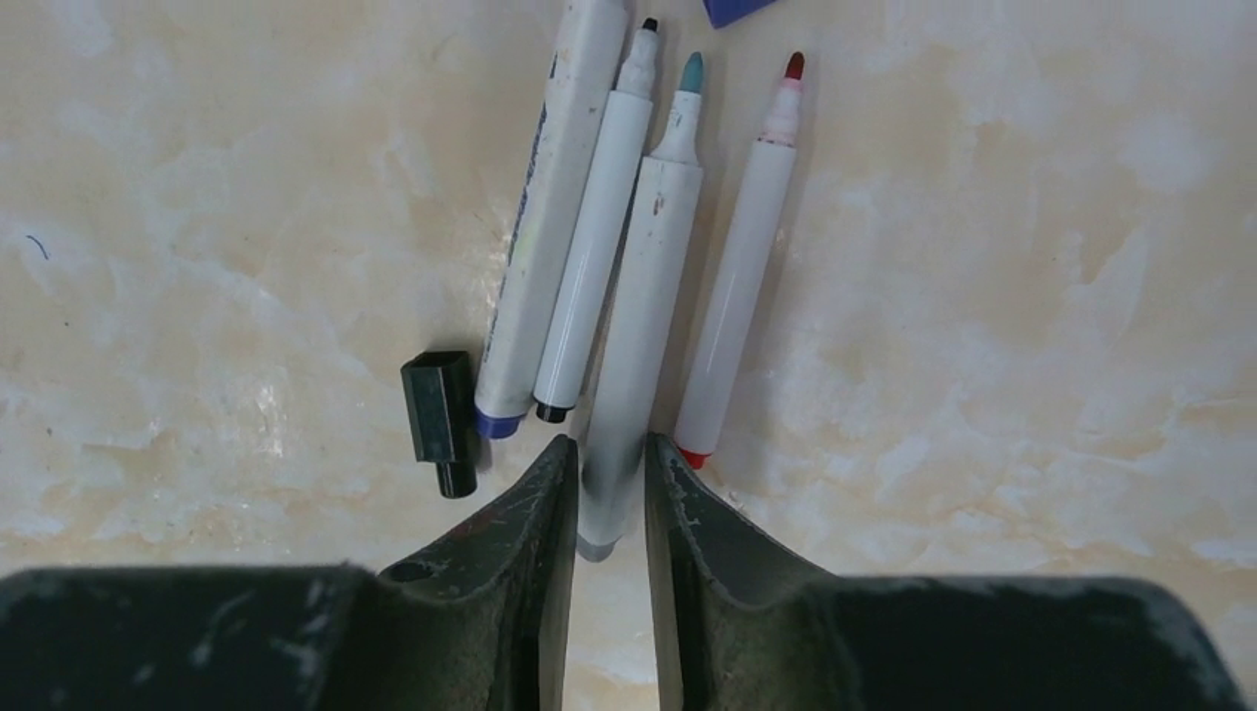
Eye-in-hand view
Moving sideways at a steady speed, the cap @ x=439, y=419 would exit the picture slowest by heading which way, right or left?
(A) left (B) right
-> (B)
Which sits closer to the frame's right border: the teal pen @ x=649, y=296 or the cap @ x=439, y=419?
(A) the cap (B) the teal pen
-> (B)
